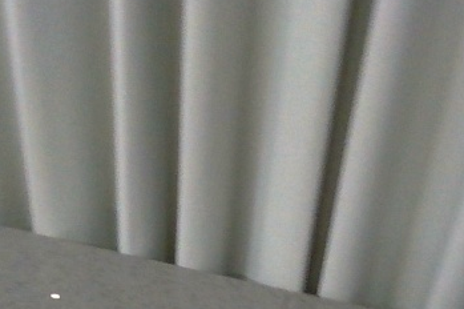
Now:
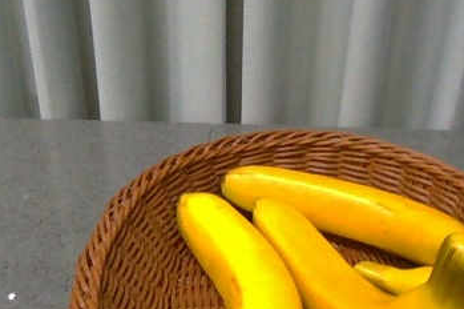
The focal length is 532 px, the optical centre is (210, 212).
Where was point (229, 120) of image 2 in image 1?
[307, 289]
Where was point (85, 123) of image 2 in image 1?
[163, 266]
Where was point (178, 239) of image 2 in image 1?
out of view
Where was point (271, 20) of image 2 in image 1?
[367, 208]
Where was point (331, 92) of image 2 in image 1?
[423, 279]
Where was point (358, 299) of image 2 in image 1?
out of view
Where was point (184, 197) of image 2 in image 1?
out of view
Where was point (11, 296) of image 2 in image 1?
out of view
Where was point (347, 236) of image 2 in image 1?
out of view
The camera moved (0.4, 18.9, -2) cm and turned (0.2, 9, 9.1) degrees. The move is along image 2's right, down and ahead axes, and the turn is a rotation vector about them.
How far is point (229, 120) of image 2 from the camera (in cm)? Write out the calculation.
Same point in image 1: (307, 289)
Lens distortion: small
With the camera's turn undone = (307, 289) rotated by (-0.2, -9, -9.1) degrees = (234, 280)
Disparity in y = 280 − 120 = 160 px
Pixels from centre = 280 − 212 = 68 px
Depth = (focal length × move down − pixels from centre × move ahead) / disparity = (532 × 18.9 − 68 × (-2)) / 160 = (10054.8 − (-136)) / 160 = 10190.8 / 160 = 63.7 cm
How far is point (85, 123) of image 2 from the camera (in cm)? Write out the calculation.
Same point in image 1: (163, 266)
Lens distortion: small
With the camera's turn undone = (163, 266) rotated by (-0.2, -9, -9.1) degrees = (87, 283)
Disparity in y = 283 − 123 = 160 px
Pixels from centre = 283 − 212 = 71 px
Depth = (focal length × move down − pixels from centre × move ahead) / disparity = (532 × 18.9 − 71 × (-2)) / 160 = (10054.8 − (-142)) / 160 = 10196.8 / 160 = 63.7 cm
